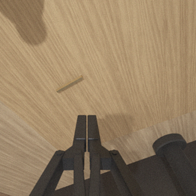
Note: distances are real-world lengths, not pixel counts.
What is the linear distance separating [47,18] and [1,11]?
0.182 feet

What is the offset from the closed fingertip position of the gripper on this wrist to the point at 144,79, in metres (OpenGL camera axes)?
(0.100, 0.063, -0.106)

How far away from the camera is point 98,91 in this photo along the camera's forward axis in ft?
0.912

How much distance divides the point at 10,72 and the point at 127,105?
0.231 meters

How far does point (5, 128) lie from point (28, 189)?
13.62 inches

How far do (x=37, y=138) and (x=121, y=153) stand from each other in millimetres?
250

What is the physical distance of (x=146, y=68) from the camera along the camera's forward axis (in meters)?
0.263

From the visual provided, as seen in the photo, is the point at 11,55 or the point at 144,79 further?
the point at 144,79

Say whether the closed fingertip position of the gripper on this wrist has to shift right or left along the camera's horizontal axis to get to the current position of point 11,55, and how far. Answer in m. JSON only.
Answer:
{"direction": "left", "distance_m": 0.116}

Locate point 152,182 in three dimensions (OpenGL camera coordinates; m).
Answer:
(0.200, -0.311, -0.546)

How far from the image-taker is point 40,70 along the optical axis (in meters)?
0.232

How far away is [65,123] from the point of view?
32.2 centimetres

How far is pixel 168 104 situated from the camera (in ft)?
1.093

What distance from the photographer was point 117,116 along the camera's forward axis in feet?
1.092

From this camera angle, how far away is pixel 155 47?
24.0 centimetres

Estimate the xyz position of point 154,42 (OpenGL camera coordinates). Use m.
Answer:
(0.089, 0.088, -0.235)

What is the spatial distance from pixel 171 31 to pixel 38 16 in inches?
7.72

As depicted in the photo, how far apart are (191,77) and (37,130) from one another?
1.110ft

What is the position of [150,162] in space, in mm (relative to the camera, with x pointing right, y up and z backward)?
(210, -260, -592)

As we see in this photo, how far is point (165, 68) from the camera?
0.271 metres

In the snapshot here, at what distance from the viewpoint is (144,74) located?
0.272 meters
